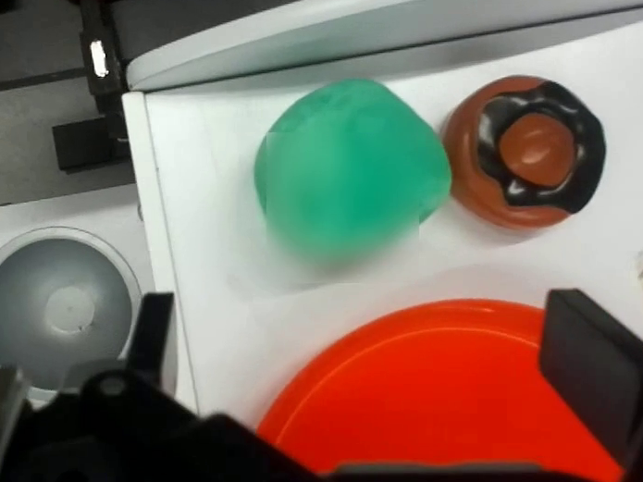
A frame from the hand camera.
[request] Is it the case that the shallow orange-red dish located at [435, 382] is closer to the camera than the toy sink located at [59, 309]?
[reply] Yes.
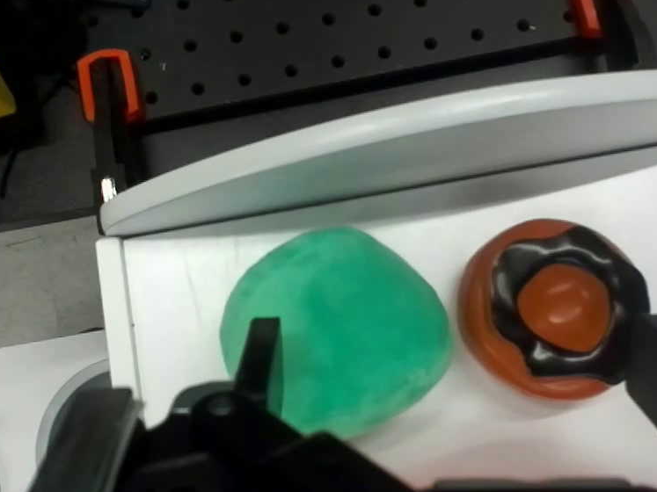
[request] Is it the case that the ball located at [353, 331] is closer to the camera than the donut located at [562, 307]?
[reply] Yes.
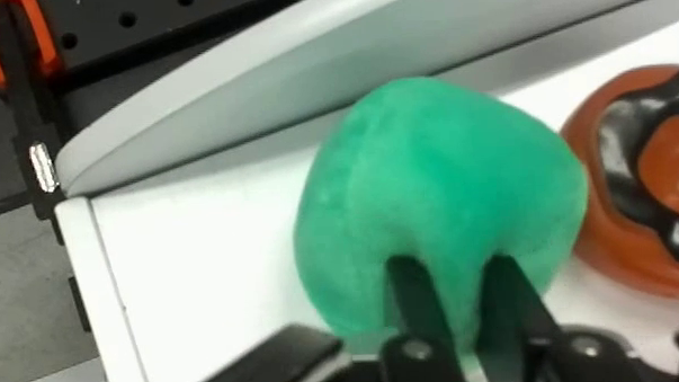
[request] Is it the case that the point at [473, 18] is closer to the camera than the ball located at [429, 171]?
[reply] No.
